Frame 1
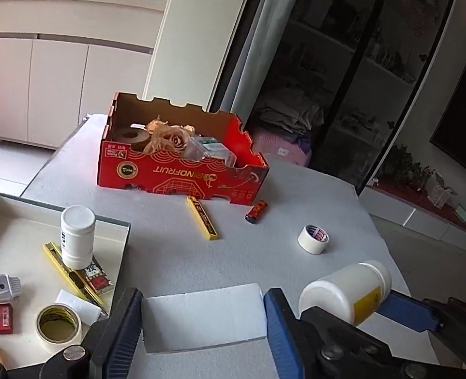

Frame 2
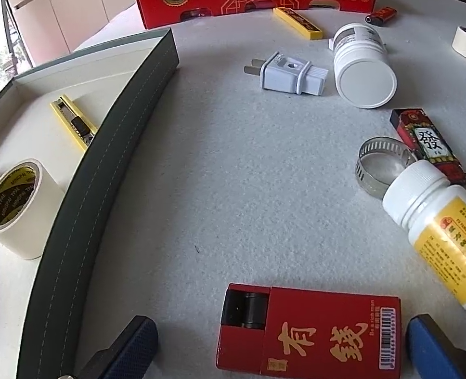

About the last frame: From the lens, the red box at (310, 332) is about 4 inches away.
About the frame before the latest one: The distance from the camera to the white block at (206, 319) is 4 inches.
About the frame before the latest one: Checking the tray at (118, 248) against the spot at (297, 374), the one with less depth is the spot at (297, 374).
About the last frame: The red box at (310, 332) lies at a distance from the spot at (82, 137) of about 7 inches.
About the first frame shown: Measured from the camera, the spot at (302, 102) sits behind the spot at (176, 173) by 33 inches.
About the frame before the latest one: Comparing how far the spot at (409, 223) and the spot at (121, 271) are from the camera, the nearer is the spot at (121, 271).
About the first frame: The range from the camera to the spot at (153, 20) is 41 inches.
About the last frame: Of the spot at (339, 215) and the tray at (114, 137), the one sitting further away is the tray at (114, 137).
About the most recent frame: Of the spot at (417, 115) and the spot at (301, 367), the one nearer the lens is the spot at (301, 367).
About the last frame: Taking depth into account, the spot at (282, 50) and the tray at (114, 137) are 6 inches apart.
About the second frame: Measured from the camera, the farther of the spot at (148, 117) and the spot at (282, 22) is the spot at (282, 22).
